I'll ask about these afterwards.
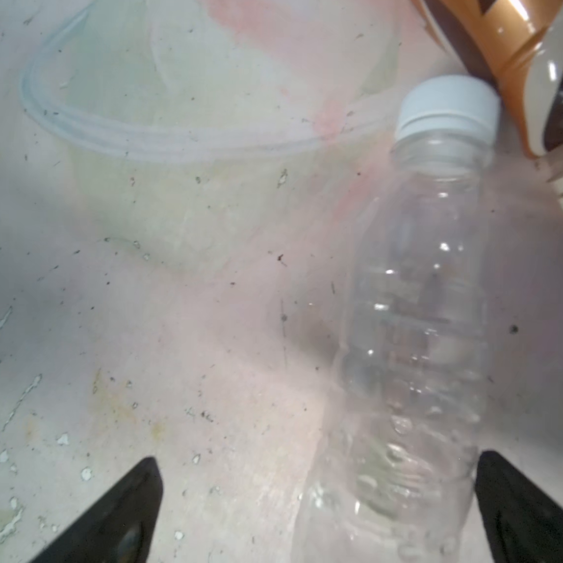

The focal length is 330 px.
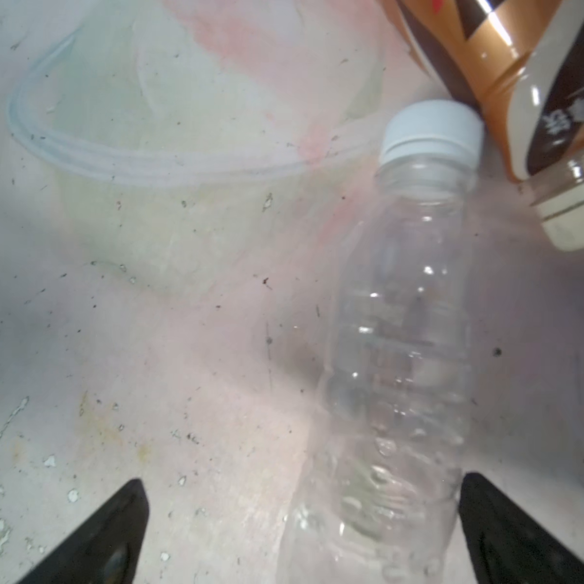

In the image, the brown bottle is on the right.
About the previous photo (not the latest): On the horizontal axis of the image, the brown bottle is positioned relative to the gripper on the right.
